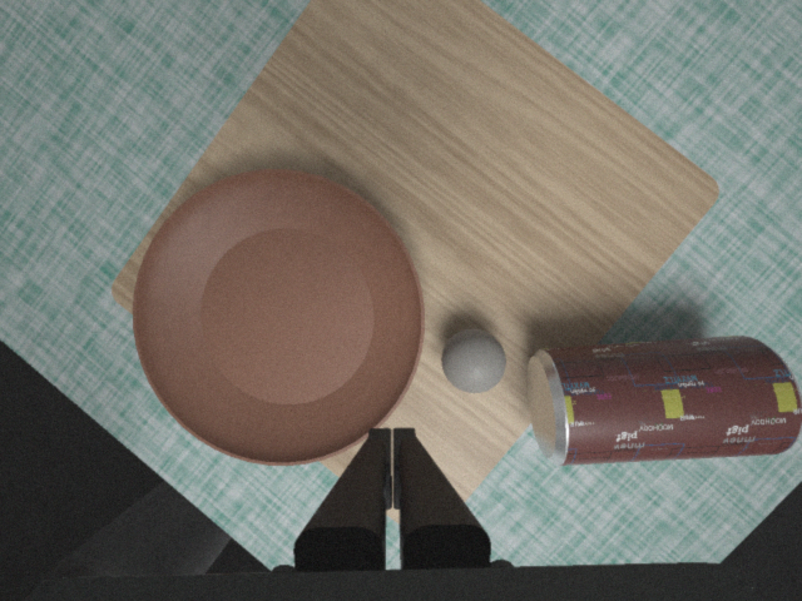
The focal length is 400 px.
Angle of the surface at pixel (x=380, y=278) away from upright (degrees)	65
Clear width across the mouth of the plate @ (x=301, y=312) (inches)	7
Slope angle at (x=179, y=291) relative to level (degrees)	26
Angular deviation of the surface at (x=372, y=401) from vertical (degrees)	60
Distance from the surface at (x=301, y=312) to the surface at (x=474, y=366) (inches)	5
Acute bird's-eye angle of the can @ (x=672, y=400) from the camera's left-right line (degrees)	5
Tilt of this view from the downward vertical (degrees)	5
